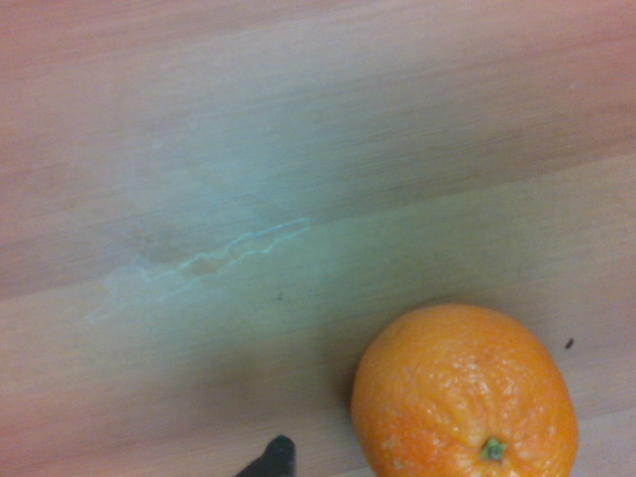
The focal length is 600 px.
[request] distance camera the point at (x=260, y=419)
(Unit: metres) Tell me briefly.
[reply] Estimated at 0.170 m.
[request] Camera distance of the point at (x=465, y=221)? (Unit: metres) Tell me briefly.
[reply] Roughly 0.167 m from the viewpoint.
[request] How far away from the viewer does the point at (x=397, y=76) sit? (Unit: metres) Tell me briefly.
[reply] Roughly 0.161 m from the viewpoint.
[request] Tell me if the point at (x=475, y=154) is beyond 0.076 m from the camera. Reply YES or NO.
[reply] YES
[request] Give the depth of the point at (x=276, y=110) relative to the camera. (Unit: metres) Tell me briefly.
[reply] Looks like 0.161 m.
[request] Range to the point at (x=348, y=231)? (Unit: metres) Tell me briefly.
[reply] Close to 0.165 m.
[request] Are the camera and the point at (x=319, y=265) separated by more than 0.13 m? Reply YES or NO.
[reply] YES
